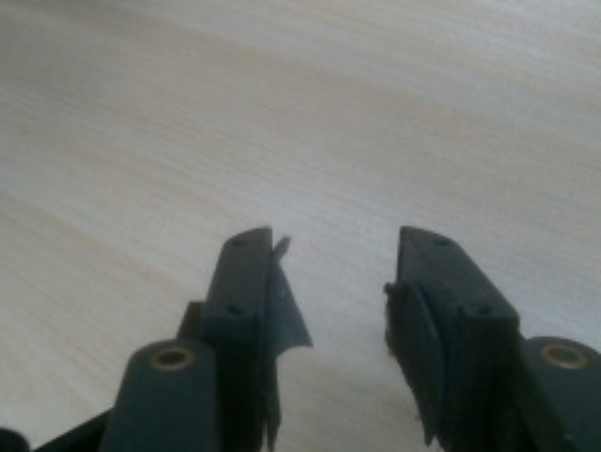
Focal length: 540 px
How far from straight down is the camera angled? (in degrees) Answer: 25
